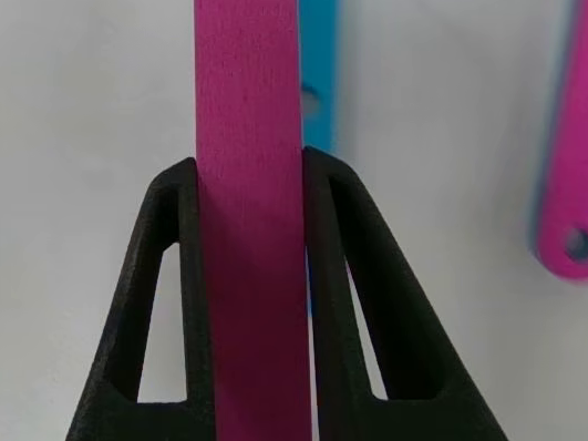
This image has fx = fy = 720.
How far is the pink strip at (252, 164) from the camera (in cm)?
12.3
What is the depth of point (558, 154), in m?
0.18
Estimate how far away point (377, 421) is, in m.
0.08
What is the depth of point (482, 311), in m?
0.19
